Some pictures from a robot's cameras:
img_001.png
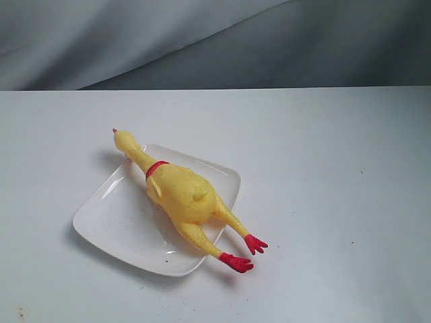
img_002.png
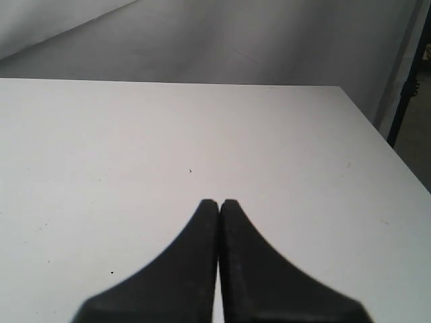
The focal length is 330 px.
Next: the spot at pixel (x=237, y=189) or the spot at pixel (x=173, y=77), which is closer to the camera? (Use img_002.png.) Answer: The spot at pixel (x=237, y=189)
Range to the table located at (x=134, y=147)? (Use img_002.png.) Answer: 47.4 cm
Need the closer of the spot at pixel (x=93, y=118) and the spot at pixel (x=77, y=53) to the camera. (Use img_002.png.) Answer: The spot at pixel (x=93, y=118)
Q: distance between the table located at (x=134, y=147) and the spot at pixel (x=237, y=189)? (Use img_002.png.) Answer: 16.5 cm
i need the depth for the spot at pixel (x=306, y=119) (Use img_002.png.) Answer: 56.6 cm
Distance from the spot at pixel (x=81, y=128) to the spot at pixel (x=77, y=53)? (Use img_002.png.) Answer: 43.5 cm
